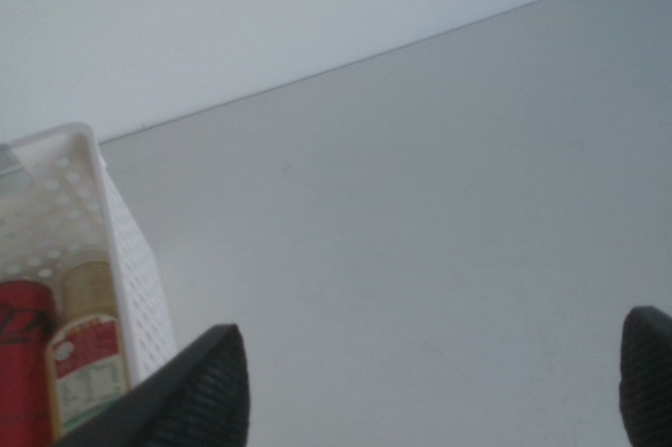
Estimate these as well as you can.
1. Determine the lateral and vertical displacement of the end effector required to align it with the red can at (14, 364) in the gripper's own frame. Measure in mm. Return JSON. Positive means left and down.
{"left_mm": 269, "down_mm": 172}
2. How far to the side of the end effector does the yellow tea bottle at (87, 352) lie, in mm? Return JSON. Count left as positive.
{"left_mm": 228}
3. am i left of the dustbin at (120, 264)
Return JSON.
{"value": false}
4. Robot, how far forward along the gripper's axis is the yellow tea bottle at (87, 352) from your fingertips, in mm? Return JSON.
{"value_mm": 253}
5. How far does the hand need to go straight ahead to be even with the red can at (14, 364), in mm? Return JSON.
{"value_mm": 239}
